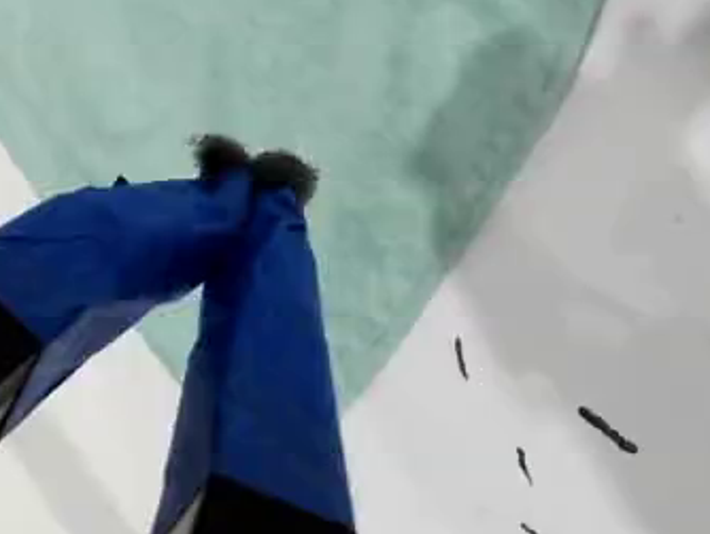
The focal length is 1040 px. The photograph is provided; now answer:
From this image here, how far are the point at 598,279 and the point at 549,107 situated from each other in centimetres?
4.6

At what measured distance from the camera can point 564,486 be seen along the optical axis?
284 mm

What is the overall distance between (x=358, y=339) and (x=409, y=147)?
6.0cm

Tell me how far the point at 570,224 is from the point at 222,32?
13.4 centimetres

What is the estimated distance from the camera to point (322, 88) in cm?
31.8

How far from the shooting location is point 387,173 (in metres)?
0.31

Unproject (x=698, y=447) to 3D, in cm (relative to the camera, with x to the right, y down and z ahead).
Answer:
(8.1, 4.3, 26.3)

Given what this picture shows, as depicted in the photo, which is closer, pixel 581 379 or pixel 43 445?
pixel 581 379

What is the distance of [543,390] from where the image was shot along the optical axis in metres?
0.28

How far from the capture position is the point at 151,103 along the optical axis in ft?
1.19

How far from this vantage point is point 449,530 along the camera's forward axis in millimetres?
305

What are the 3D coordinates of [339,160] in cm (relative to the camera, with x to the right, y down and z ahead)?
(-0.5, -3.2, 31.7)

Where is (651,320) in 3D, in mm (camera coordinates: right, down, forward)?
(71, 13, 267)

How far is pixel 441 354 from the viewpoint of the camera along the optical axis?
302 millimetres

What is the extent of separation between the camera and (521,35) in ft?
0.92

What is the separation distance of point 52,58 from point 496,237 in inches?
7.87

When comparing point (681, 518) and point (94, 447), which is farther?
point (94, 447)

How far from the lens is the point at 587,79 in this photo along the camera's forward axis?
271 mm

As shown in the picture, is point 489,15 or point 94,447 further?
point 94,447

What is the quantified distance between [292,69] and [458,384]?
0.357 feet

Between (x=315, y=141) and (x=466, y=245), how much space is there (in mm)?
60
